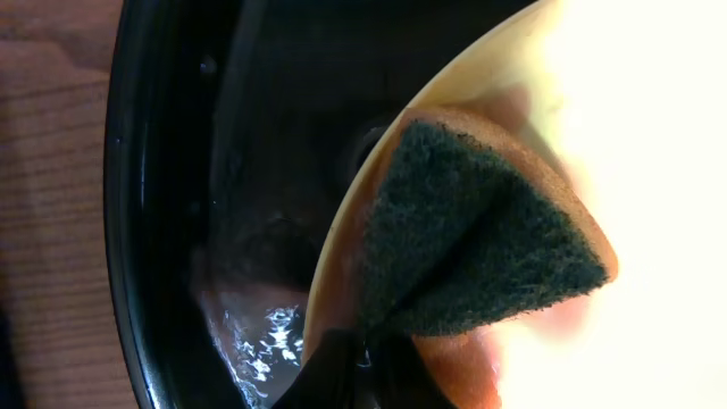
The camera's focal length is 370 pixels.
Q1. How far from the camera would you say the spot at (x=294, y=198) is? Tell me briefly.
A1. About 10.4 cm from the camera.

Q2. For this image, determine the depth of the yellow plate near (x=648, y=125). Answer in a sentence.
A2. It's about 9.6 cm away.

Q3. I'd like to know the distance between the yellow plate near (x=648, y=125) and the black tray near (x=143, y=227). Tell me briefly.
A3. Roughly 13.6 cm in a straight line.

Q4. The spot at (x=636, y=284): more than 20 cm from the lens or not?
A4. no

